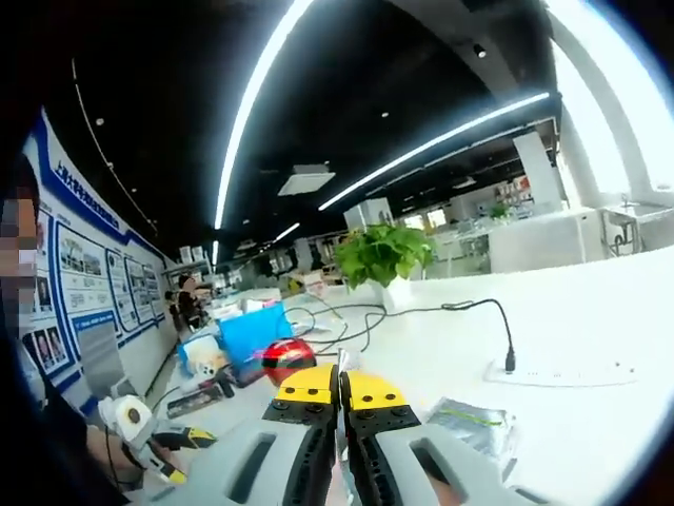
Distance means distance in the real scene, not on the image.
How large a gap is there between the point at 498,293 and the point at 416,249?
30.7 cm

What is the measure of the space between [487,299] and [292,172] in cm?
384.9

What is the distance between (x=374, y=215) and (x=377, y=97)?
3457mm

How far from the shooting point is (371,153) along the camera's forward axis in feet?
12.239

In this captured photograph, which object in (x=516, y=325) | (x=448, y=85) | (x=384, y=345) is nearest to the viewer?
(x=516, y=325)

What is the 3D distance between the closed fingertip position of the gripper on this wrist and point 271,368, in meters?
0.250

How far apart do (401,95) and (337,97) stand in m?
0.836

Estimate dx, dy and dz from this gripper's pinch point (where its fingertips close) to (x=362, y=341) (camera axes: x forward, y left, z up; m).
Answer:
(0.450, -0.021, -0.164)

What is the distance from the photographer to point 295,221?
5774 millimetres

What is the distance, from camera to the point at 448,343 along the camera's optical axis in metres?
0.426

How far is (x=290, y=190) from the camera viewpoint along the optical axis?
427.2 centimetres

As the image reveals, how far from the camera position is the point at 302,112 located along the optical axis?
229.0 centimetres

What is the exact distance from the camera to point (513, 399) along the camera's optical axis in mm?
196

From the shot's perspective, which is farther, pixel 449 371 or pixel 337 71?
pixel 337 71

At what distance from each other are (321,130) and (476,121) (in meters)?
2.491

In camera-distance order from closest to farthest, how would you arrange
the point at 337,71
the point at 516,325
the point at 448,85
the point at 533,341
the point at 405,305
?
the point at 533,341 < the point at 516,325 < the point at 405,305 < the point at 337,71 < the point at 448,85

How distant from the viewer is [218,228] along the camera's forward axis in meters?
5.290

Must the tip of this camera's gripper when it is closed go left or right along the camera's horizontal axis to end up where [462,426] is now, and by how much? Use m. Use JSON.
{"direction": "right", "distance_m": 0.120}

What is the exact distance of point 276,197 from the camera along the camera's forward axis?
15.422 feet

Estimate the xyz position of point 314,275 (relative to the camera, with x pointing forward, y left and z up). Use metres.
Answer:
(1.342, 0.221, -0.096)

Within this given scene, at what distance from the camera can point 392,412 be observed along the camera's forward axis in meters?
0.063

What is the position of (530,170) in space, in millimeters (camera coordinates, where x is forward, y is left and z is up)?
(3334, -3834, 1916)

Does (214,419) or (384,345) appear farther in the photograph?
(384,345)

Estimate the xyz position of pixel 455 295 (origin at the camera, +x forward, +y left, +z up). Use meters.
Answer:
(0.697, -0.357, -0.122)

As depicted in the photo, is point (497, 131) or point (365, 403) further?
point (497, 131)

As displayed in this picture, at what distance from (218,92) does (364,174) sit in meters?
3.466

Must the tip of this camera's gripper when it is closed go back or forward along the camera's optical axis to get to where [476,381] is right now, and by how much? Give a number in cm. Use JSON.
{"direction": "forward", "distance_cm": 14.3}
